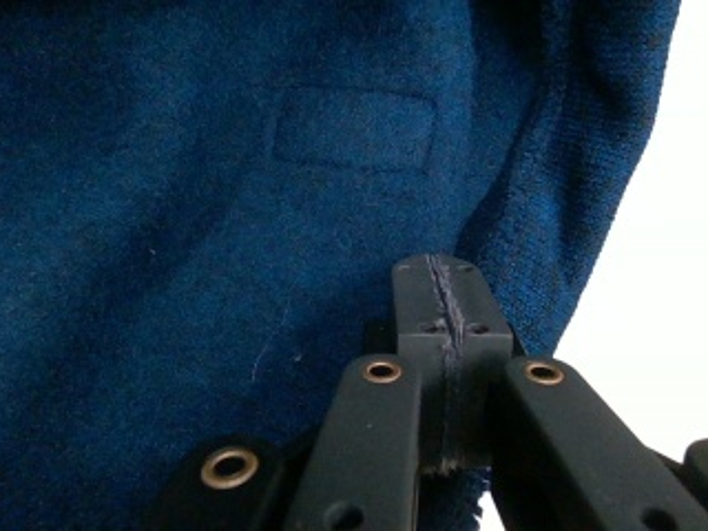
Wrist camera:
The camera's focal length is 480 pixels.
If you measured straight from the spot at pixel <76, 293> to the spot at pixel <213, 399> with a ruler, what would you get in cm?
about 4.4 cm
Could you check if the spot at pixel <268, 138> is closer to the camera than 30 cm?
yep
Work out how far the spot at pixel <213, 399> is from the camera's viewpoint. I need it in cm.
about 11.9 cm
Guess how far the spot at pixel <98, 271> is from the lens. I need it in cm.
about 12.6 cm
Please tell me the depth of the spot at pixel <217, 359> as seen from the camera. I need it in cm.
about 12.2 cm
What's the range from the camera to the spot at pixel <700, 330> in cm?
about 12.9 cm
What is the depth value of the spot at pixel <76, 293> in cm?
about 12.5 cm
